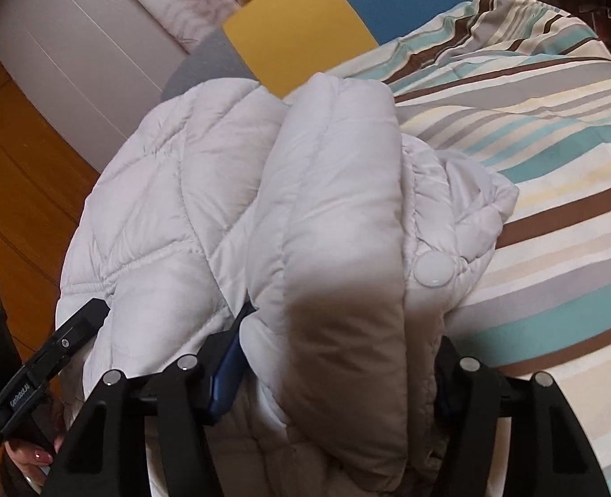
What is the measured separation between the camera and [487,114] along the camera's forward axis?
0.196 metres

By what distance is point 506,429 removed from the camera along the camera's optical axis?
8.8 cm

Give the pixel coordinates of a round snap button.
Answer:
(433, 269)

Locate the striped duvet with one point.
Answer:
[571,176]

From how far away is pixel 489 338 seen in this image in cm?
12.4

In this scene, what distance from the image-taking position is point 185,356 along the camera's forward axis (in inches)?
3.21

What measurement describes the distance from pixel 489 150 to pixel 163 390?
251 mm

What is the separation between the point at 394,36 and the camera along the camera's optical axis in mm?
623

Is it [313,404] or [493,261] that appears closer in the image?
[313,404]

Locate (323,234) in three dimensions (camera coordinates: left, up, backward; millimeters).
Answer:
(-5, 4, -81)

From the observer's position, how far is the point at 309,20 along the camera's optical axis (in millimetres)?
636

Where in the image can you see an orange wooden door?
[9, 176]

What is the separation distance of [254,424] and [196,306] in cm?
6.6

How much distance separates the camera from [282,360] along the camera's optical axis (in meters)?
0.081

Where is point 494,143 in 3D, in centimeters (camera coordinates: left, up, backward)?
(-15.3, 8.6, -17.5)

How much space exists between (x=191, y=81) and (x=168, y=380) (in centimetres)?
106.9

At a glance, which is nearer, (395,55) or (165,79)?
(395,55)

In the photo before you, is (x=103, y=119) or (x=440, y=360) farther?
(x=103, y=119)

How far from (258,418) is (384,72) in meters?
0.826

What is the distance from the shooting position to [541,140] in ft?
0.476
